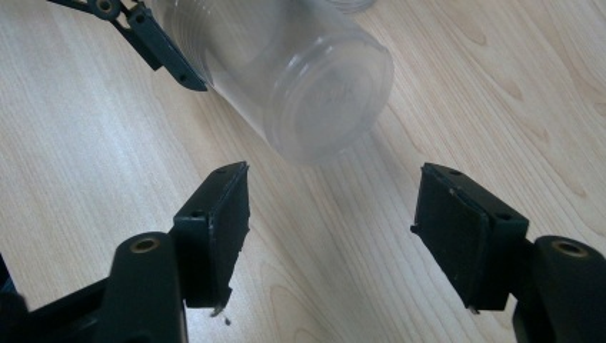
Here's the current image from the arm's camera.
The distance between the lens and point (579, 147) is 23.1 centimeters.
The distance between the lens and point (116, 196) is 18.8 centimeters.
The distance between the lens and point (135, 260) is 6.2 centimeters.
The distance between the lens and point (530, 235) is 21.5 centimeters.
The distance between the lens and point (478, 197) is 7.8 centimeters.
